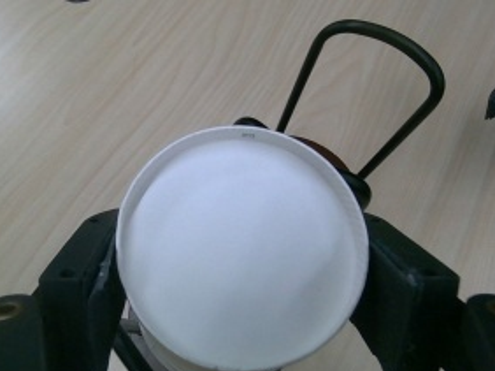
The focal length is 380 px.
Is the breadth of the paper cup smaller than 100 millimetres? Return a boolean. True
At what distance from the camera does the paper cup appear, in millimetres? Close to 81 millimetres.
